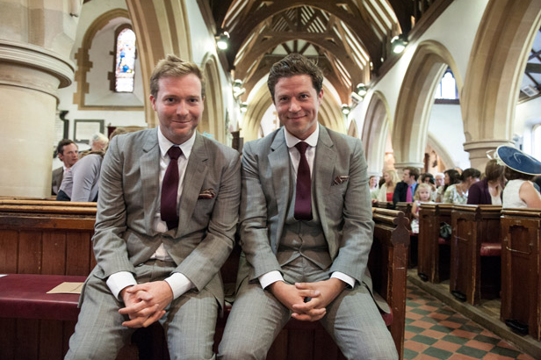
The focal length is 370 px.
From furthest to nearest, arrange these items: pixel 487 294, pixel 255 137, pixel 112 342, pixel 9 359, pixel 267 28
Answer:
1. pixel 255 137
2. pixel 267 28
3. pixel 487 294
4. pixel 9 359
5. pixel 112 342

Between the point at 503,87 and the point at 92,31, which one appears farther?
the point at 92,31

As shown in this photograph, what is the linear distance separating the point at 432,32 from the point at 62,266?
25.5 feet

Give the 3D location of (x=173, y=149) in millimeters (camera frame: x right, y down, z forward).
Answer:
(-430, -134, 1618)

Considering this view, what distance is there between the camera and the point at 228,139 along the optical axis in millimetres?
11306

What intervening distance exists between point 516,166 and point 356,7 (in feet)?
31.5

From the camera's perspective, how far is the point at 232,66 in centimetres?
1156

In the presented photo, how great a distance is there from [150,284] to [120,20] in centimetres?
1024

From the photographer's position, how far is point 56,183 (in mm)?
4181

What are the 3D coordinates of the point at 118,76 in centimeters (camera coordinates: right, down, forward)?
(-415, -281, 994)

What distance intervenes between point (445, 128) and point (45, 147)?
15.1 meters

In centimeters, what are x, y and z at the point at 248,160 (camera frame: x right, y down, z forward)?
(-11, -10, 177)

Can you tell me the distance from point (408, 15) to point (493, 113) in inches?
164

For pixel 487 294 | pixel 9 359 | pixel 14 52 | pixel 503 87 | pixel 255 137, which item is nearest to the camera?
pixel 9 359

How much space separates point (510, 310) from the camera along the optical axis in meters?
2.64

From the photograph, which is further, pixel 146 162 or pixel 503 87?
pixel 503 87

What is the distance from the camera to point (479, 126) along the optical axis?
5.94 meters

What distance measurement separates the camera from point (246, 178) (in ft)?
5.71

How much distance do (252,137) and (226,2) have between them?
913cm

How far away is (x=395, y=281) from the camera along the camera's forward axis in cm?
163

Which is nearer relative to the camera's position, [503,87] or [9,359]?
[9,359]

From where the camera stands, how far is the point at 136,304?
1282mm

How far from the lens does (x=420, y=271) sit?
4239mm
